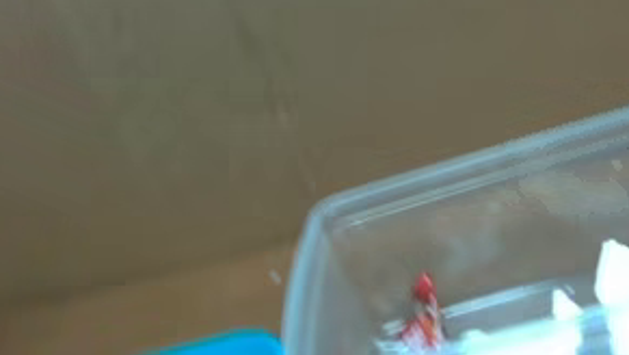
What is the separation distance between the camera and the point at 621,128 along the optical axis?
40.9cm

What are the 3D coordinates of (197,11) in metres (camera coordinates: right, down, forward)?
(-0.097, -0.139, 0.601)

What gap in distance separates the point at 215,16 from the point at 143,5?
0.202ft

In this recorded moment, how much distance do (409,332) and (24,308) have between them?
0.48 metres

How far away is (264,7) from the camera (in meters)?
0.59

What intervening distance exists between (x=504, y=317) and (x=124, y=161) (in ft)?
1.29

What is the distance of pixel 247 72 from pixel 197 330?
22.2cm

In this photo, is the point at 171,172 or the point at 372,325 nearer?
the point at 372,325

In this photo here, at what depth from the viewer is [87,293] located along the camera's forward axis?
0.73 metres

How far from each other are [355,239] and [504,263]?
0.10 metres

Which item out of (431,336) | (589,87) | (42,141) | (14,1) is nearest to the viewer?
(431,336)

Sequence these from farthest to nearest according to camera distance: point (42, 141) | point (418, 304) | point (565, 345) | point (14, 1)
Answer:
point (42, 141) → point (14, 1) → point (418, 304) → point (565, 345)

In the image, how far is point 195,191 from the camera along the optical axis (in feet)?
2.21

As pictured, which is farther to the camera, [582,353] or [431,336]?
[431,336]

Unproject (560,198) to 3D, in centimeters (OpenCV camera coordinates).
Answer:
(15.5, 1.3, 43.0)

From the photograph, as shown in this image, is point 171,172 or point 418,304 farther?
point 171,172

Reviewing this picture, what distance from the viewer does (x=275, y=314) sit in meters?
0.55

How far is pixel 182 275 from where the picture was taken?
0.69 m

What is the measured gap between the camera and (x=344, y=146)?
24.90 inches

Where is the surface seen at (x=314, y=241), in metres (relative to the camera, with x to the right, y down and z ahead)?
(0.001, 0.037, 0.403)

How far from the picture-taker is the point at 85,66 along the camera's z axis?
2.087 feet

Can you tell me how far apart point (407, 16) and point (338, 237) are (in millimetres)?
224

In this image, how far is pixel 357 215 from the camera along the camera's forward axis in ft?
1.46
